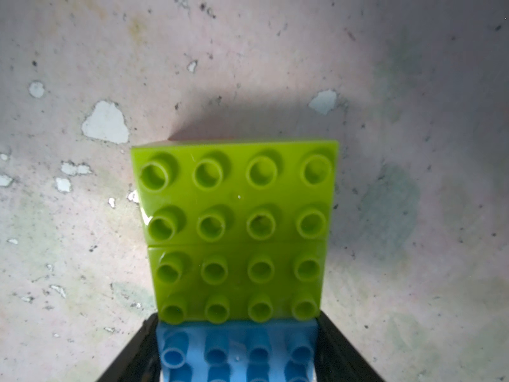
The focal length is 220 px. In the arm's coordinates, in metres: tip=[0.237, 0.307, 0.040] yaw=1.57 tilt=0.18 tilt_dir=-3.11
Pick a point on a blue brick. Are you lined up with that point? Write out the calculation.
Blue brick: pixel (229, 361)
Spot straight below the gripper: (232, 319)
Offset right in the picture ≈ -0.001 m
Offset up in the picture ≈ -0.005 m
Picture right, in the arm's axes = (cos(yaw), sin(yaw)) = (cos(1.57), sin(1.57)) = (0.001, 1.000)
Picture up, in the arm's axes = (-sin(yaw), cos(yaw)) = (-1.000, 0.001)
Move = offset right × picture right + offset up × picture up = -0.001 × (0.001, 1.000) + (-0.005) × (-1.000, 0.001) = (0.005, -0.001) m
New position = tip + move = (0.237, 0.307) + (0.005, -0.001) = (0.242, 0.306) m
Distance to move = √(0.005² + (-0.001)²) = 0.005 m
Lined up (within 0.02 m)? 0.005 < 0.02, so yes
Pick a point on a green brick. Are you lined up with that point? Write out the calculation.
Green brick: pixel (257, 281)
Spot straight below the gripper: (232, 319)
Offset right in the picture ≈ 0.008 m
Offset up in the picture ≈ 0.029 m
Picture right, in the arm's axes = (cos(yaw), sin(yaw)) = (cos(1.57), sin(1.57)) = (0.001, 1.000)
Picture up, in the arm's axes = (-sin(yaw), cos(yaw)) = (-1.000, 0.001)
Move = offset right × picture right + offset up × picture up = 0.008 × (0.001, 1.000) + 0.029 × (-1.000, 0.001) = (-0.029, 0.008) m
New position = tip + move = (0.237, 0.307) + (-0.029, 0.008) = (0.208, 0.315) m
Distance to move = √((-0.029)² + 0.008²) = 0.030 m
Lined up (within 0.02 m)? 0.030 ≥ 0.02, so no
